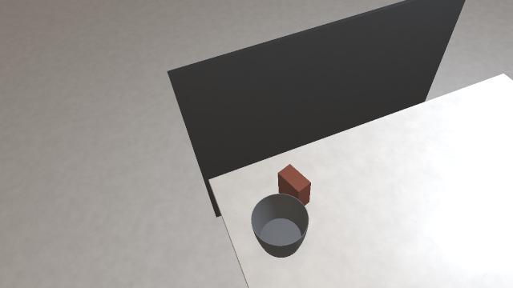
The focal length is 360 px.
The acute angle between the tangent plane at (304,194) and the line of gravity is 0°.
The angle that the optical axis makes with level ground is 51°.
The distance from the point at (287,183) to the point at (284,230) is 14.9cm.
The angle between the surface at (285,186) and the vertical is 1°.
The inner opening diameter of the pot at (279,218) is 16.0cm.
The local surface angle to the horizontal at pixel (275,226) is 0°.
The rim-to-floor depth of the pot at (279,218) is 12.2cm.
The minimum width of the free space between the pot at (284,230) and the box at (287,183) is 2.7cm.
